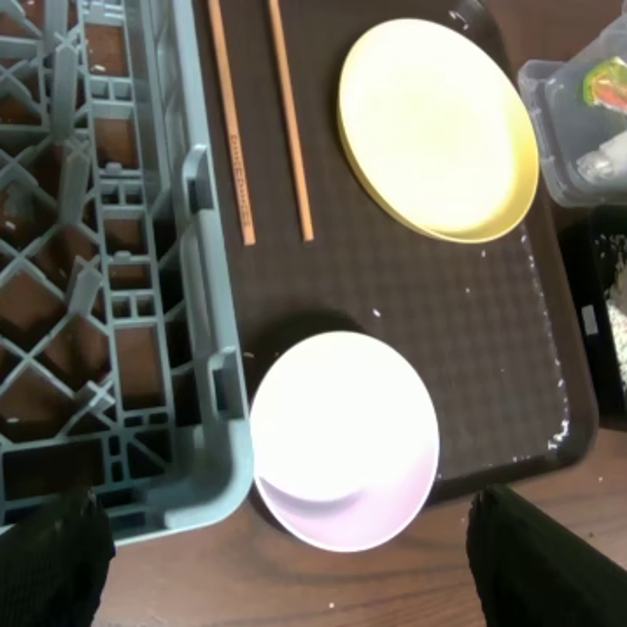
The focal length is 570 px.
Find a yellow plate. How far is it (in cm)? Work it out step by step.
Location: (435, 119)
Edges: (352, 49), (520, 217)
Apparent size = sqrt((520 - 352)^2 + (217 - 49)^2) = 238 px
Real size ≈ 18.5 cm
Depth = focal length * real size / apparent size = 570 * 18.5 / 238 = 44.3 cm
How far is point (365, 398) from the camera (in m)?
0.355
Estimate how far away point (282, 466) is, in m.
0.341
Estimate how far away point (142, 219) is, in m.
0.334
